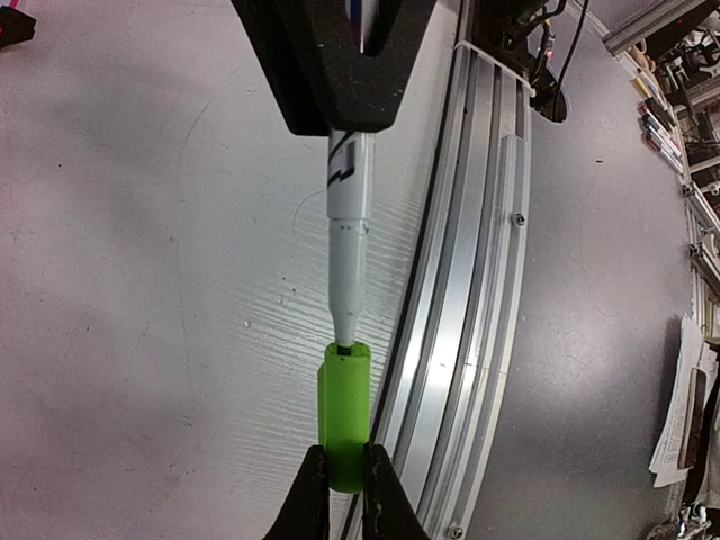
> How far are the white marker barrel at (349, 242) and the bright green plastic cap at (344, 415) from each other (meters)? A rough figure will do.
0.04
